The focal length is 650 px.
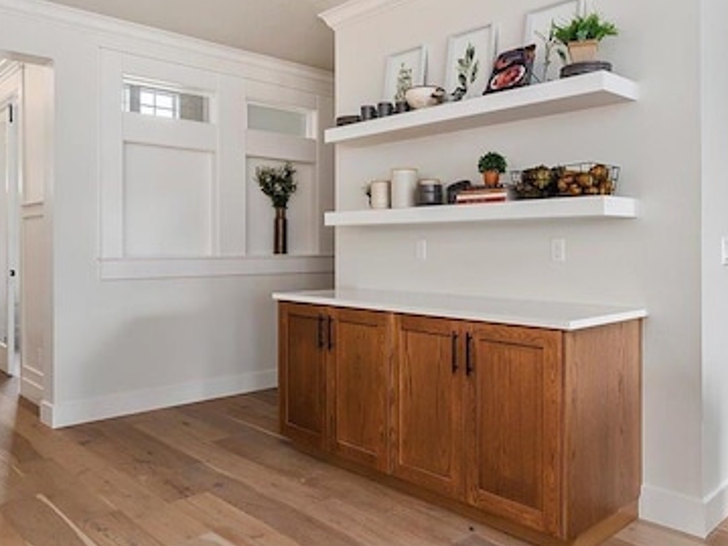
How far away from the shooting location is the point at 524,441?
2.44m

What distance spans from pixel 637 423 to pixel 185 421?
2913 millimetres

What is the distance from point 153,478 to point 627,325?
7.87 feet

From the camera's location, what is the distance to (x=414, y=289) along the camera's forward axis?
366 centimetres

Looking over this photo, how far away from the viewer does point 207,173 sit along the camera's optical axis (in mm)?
5052

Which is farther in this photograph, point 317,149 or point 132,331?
point 317,149

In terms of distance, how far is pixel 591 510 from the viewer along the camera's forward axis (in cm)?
240

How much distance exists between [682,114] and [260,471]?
2.60 meters

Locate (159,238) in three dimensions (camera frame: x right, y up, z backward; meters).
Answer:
(-1.49, 0.25, -4.85)

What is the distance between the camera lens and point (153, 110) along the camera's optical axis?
15.9 ft

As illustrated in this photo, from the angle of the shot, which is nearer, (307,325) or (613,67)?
(613,67)

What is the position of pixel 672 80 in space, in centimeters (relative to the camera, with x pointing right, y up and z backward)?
(127, 79, -255)

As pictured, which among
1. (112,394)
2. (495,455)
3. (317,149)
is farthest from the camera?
(317,149)

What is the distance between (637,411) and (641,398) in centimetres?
6

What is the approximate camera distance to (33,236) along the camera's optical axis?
499 cm

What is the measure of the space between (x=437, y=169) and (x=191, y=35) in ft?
7.78

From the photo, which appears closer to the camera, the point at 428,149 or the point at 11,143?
the point at 428,149

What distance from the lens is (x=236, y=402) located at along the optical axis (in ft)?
15.9

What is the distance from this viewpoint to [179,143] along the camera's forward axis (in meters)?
4.85

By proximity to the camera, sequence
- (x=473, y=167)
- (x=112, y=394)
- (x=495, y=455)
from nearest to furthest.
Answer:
(x=495, y=455) < (x=473, y=167) < (x=112, y=394)

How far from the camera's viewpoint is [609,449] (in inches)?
98.2

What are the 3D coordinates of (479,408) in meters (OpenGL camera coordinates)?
(0.48, -0.55, -2.60)

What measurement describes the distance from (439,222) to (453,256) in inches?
10.4
